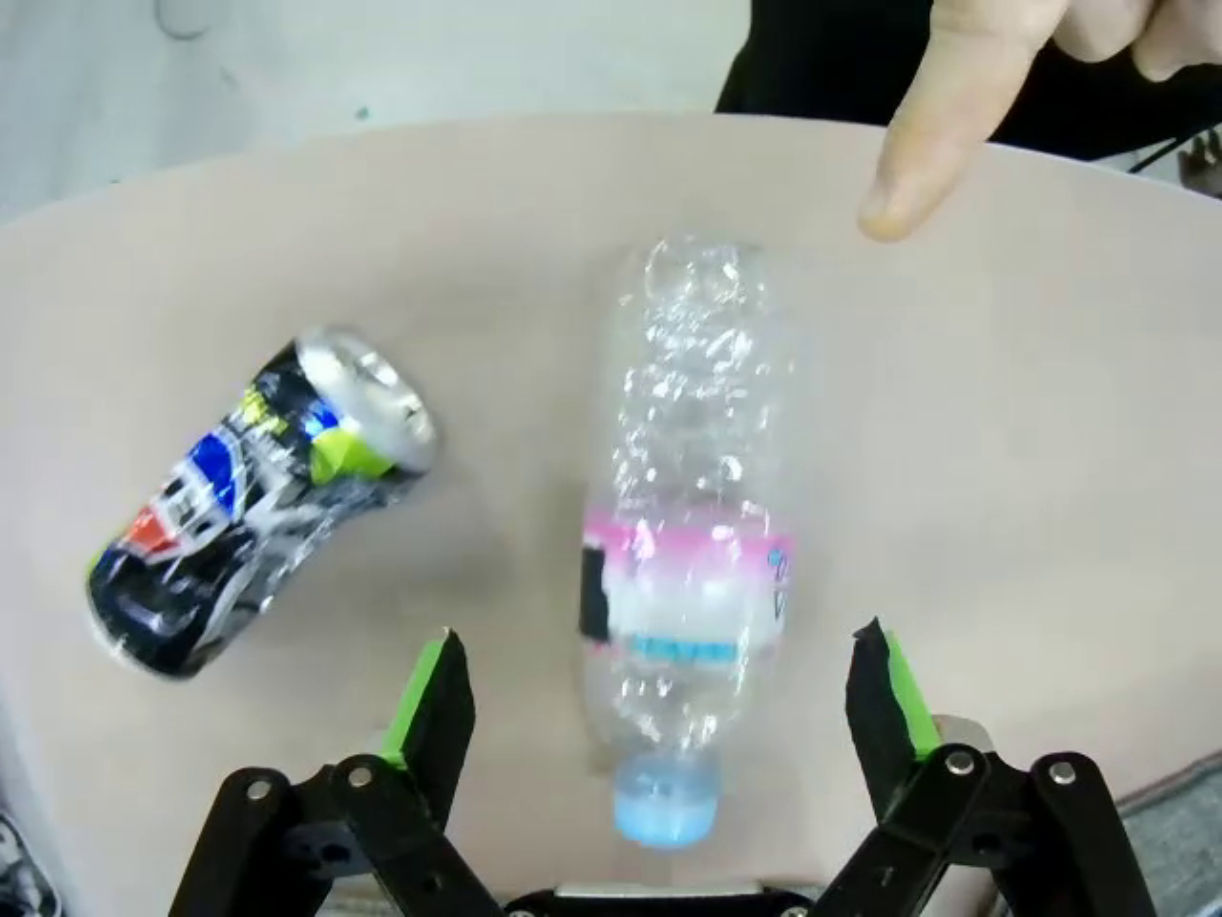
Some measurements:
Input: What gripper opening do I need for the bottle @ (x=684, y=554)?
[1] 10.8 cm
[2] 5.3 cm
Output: 2
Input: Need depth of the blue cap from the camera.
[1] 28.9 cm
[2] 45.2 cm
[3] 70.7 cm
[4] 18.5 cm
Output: 4
